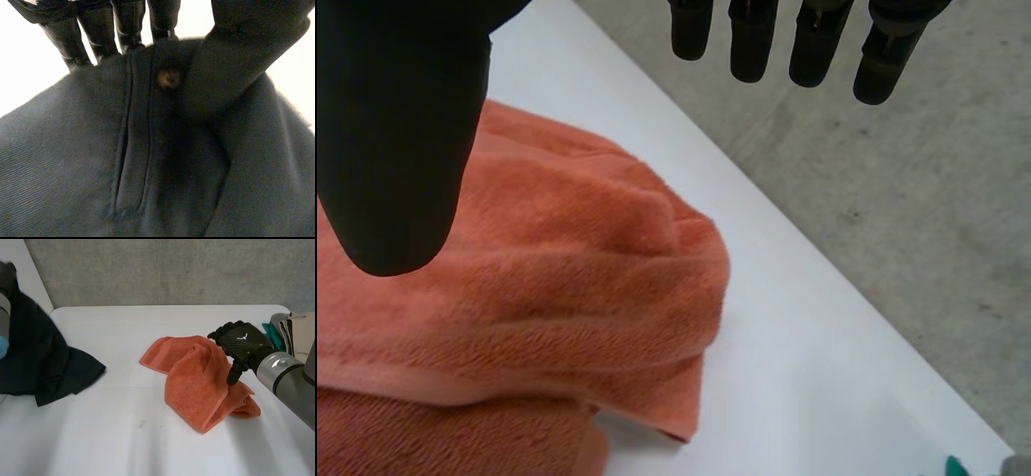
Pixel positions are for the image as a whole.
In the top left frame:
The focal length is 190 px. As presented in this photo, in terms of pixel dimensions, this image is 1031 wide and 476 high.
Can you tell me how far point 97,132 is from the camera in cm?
10.0

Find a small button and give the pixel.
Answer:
(169,77)

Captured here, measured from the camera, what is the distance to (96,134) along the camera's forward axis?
100mm
